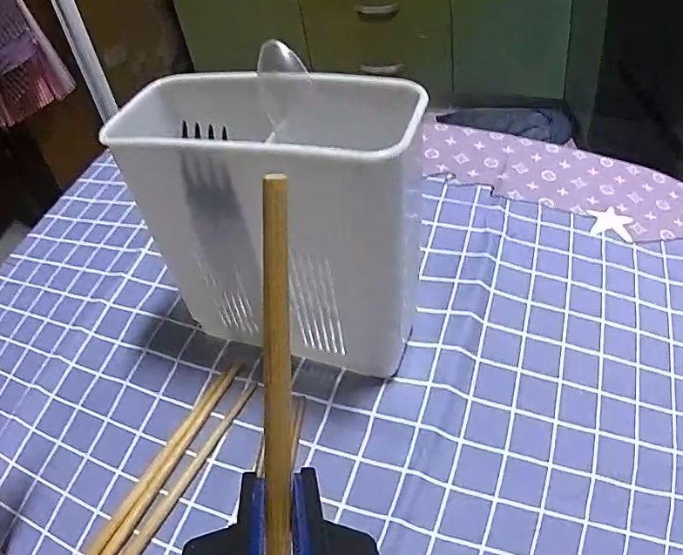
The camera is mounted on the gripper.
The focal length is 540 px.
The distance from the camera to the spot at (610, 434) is 11 in.
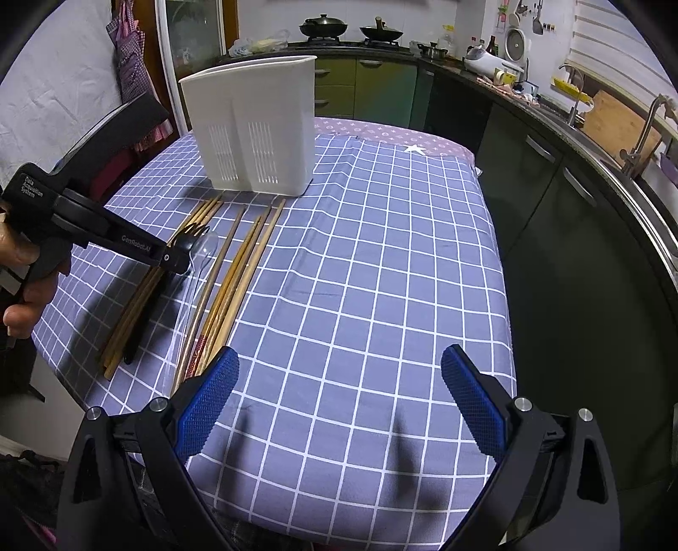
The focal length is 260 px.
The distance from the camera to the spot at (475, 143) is 33 in.
